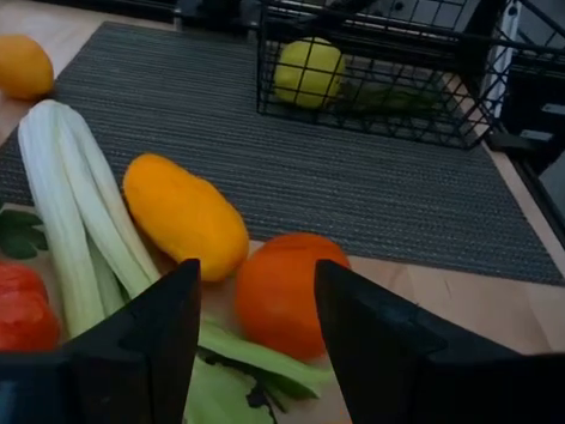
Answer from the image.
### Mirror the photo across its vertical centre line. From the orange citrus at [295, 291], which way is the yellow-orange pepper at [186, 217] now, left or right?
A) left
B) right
B

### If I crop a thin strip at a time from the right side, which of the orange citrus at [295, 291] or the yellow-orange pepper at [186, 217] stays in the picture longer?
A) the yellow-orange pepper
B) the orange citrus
A

